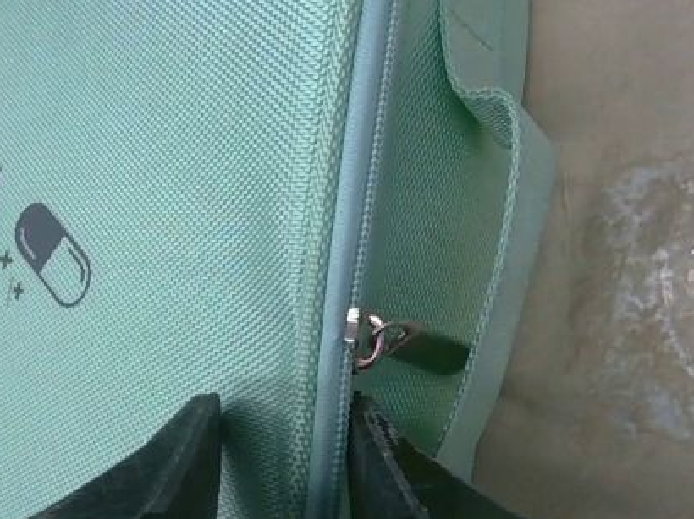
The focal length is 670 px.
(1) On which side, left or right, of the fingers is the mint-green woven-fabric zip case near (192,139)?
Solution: Left
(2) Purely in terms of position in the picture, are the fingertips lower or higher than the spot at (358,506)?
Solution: Higher
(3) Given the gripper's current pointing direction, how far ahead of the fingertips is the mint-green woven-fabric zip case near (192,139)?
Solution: 4.9 centimetres
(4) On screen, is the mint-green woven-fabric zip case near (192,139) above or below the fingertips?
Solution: Above
